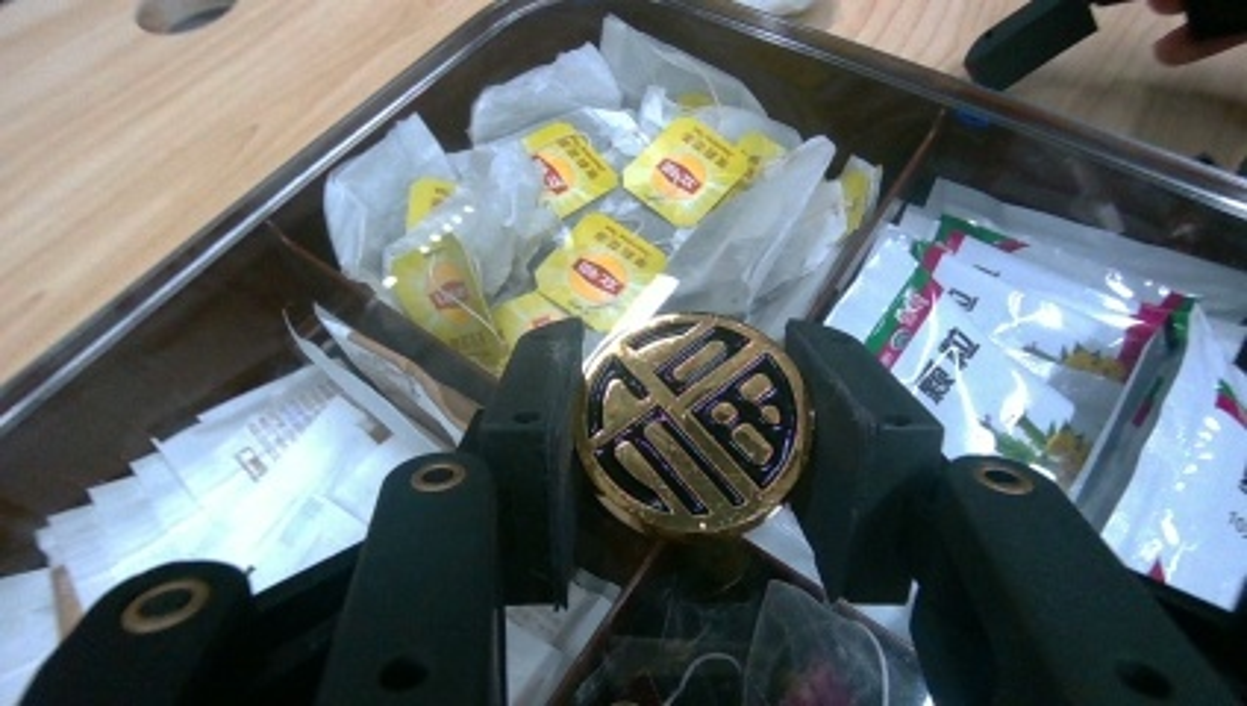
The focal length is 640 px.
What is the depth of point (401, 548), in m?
0.060
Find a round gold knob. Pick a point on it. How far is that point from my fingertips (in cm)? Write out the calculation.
Where the fingertips would meet: at (678, 395), depth ≈ 11.4 cm
Round gold knob: at (692, 425), depth ≈ 8.4 cm
Forward = object depth − fingertip depth = 8.4 − 11.4 = -3.0 cm
Right of the fingertips ≈ -0.1 cm
Down from the fingertips ≈ 0.2 cm
Straight-line distance = √(forward² + right² + down²) = √((-3.0)² + (-0.1)² + 0.2²) = 3.0 cm
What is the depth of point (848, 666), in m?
0.105
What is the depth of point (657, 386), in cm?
8.7
